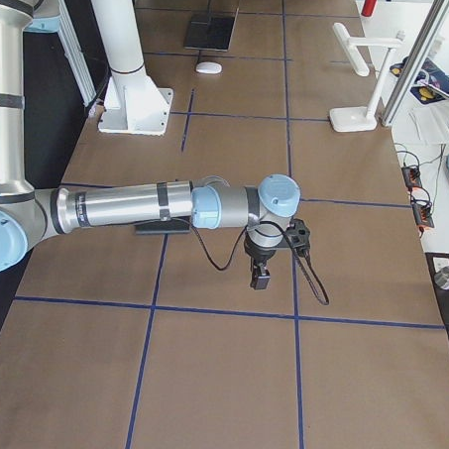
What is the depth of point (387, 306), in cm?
102.6
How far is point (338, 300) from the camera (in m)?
1.032
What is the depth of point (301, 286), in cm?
105.9
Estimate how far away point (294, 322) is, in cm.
100.0
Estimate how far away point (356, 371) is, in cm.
92.9
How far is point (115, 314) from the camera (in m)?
1.010
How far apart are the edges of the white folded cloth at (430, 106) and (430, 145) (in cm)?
21.7
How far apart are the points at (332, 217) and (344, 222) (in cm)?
4.0
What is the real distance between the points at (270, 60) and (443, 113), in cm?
81.0
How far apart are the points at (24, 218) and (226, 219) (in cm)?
33.6
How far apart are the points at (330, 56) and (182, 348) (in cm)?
143.8
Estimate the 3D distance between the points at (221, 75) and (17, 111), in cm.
117.7
